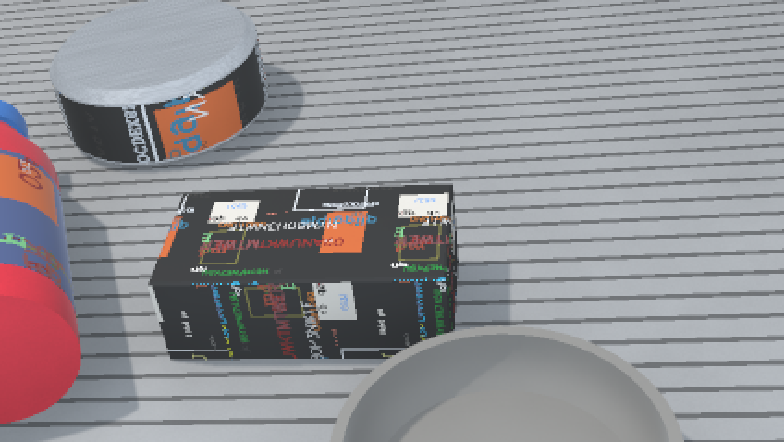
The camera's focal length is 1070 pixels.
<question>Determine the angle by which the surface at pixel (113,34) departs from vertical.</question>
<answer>approx. 90 degrees</answer>
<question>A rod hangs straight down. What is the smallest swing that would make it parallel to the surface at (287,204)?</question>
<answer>approx. 90 degrees</answer>
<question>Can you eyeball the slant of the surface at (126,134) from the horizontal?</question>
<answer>approx. 90 degrees</answer>
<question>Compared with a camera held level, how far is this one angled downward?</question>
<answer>approx. 37 degrees</answer>
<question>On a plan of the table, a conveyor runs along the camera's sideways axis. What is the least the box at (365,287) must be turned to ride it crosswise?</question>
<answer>approx. 81 degrees</answer>
